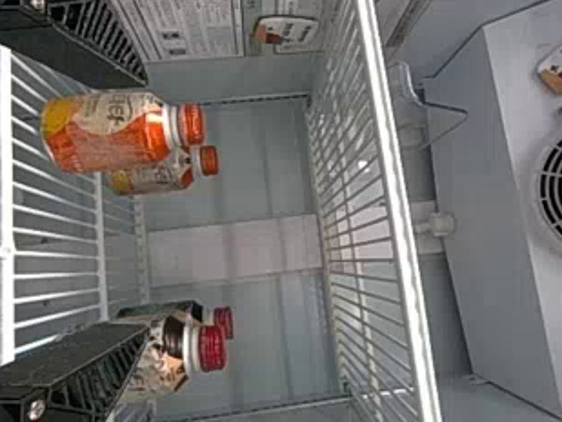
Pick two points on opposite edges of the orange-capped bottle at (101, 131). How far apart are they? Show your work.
Real size ~ 13.0 cm
Endpoints: (44, 138), (203, 120)
Size in the image = sqrt((203 - 44)**2 + (138 - 120)**2) = 160 px
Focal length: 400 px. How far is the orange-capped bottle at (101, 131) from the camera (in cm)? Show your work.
Distance from the camera = focal length * real size / size in the image = 400 * 13.0 / 160 = 32.5 cm
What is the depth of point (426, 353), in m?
0.281
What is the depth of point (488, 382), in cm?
55.6
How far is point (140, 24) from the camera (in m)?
0.407
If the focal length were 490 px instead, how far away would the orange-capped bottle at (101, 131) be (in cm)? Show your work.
Distance from the camera = focal length * real size / size in the image = 490 * 13.0 / 160 = 39.8 cm
